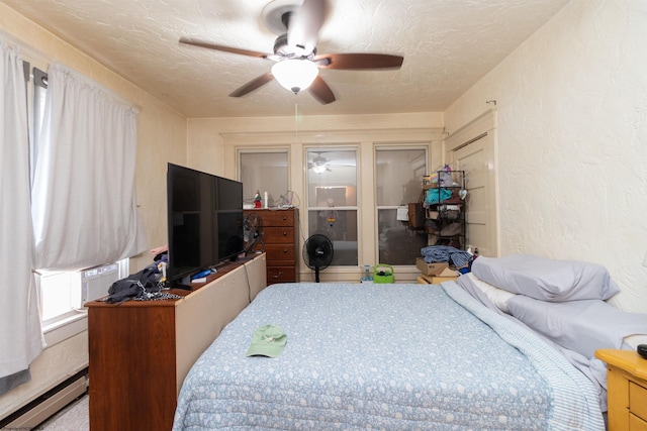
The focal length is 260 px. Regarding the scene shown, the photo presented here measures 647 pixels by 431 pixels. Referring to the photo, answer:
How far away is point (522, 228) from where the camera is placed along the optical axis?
2000 mm

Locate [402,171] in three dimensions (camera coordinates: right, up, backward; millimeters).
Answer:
(1085, 608, -3533)

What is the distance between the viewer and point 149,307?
114cm

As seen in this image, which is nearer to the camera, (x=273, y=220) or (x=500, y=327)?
(x=500, y=327)

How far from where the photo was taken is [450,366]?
3.46 feet

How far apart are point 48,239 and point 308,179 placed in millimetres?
2565

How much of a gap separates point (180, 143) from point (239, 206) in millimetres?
1701

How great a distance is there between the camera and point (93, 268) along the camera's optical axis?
2.02 meters

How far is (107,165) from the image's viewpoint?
2102 mm

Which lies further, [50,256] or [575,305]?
[50,256]

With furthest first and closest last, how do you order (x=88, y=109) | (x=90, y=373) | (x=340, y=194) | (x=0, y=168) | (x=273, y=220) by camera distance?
(x=340, y=194)
(x=273, y=220)
(x=88, y=109)
(x=0, y=168)
(x=90, y=373)

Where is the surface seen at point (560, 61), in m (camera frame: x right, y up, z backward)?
(1.48, 0.96, -1.61)

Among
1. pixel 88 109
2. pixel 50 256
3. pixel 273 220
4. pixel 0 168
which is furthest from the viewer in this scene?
pixel 273 220

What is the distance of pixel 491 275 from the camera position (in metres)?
1.70

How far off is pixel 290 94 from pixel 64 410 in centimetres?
310

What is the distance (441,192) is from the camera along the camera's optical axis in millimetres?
2777

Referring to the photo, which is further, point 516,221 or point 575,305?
point 516,221

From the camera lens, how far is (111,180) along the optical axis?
2.14 metres

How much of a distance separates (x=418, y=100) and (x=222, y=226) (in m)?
2.50

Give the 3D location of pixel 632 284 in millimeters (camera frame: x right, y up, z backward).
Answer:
(1484, -330, -1242)

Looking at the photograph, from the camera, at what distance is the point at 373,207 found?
11.4ft

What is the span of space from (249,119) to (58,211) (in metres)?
2.26

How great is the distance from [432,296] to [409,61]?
1914 mm
